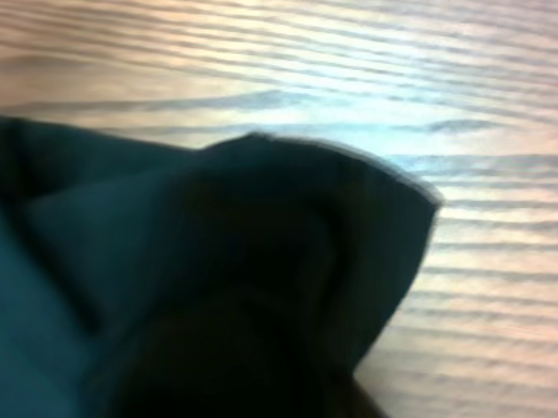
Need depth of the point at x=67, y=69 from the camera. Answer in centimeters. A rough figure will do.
19 centimeters
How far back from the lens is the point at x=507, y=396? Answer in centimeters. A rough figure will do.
19 centimeters
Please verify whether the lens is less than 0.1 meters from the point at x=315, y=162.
nope
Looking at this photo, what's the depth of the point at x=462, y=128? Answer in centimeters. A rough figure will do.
19 centimeters
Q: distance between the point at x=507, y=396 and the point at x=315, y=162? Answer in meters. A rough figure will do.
0.12 meters
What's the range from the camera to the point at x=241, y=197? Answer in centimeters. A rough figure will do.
18 centimeters
